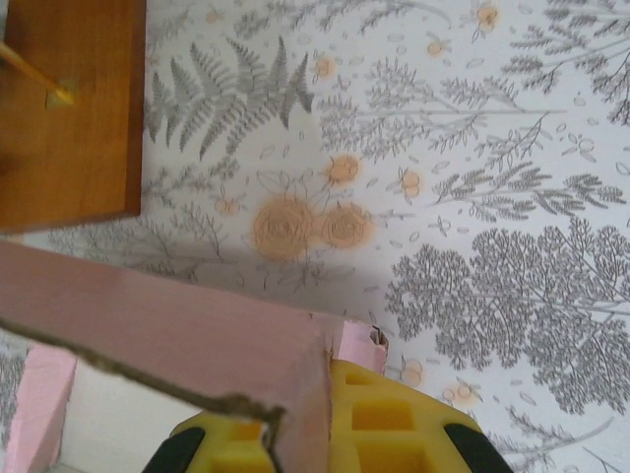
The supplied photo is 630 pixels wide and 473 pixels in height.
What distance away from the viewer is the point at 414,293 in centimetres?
23.3

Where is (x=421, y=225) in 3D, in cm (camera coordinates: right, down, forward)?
(6.5, -0.7, 24.1)

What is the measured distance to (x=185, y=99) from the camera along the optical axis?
295mm

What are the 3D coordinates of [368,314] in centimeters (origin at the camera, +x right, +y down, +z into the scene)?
(3.1, 4.8, 23.6)

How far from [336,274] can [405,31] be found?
0.18 m

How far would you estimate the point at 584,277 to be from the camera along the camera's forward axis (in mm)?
218

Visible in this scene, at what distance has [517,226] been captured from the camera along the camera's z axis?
23.1 cm

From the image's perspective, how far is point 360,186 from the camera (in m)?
0.25

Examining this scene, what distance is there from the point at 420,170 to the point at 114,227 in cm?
22.2

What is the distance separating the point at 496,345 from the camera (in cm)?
21.9

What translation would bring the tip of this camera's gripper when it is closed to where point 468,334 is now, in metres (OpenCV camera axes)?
(0.086, 0.022, 0.130)

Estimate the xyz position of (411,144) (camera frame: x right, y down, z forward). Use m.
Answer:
(0.062, -0.061, 0.254)

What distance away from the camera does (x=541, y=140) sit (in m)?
0.24

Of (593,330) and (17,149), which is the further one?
(17,149)

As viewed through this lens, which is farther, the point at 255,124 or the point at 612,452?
the point at 255,124

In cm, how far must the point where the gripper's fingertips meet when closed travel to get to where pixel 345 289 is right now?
14.9

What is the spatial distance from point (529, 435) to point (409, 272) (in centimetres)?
10.8

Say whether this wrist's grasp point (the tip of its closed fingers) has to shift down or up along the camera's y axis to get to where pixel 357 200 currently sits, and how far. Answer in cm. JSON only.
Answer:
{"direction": "up", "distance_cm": 5.9}

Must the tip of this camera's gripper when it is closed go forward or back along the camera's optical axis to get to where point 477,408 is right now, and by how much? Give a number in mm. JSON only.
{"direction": "forward", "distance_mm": 121}

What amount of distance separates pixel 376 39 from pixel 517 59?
0.10 metres

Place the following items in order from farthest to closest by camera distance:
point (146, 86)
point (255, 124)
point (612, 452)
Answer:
point (146, 86) > point (255, 124) > point (612, 452)

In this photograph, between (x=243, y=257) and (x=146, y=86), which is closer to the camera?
(x=243, y=257)

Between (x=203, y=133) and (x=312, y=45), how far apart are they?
10.4 centimetres

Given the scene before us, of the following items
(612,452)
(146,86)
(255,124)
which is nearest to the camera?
(612,452)

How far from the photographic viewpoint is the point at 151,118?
297mm

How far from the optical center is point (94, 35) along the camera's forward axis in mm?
303

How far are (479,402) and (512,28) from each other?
242mm
